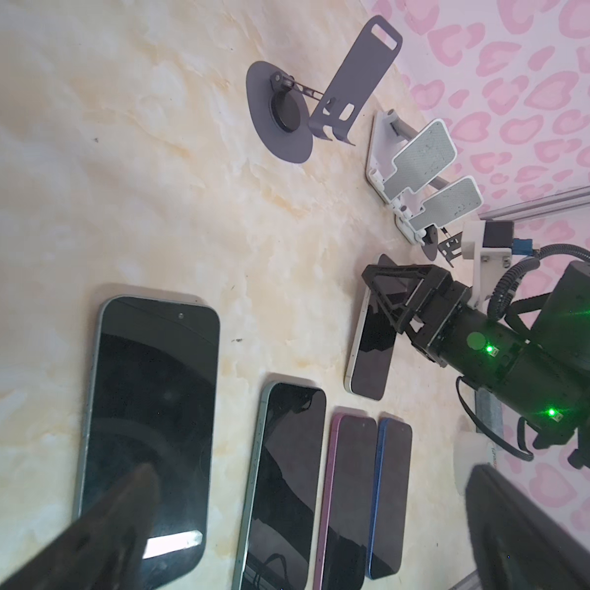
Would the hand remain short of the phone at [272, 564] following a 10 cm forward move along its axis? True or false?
False
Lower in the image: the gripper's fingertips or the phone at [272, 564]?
The phone at [272, 564]
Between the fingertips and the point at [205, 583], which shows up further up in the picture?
The fingertips
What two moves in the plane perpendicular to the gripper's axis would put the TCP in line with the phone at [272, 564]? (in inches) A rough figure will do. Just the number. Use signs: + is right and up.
-1, -7
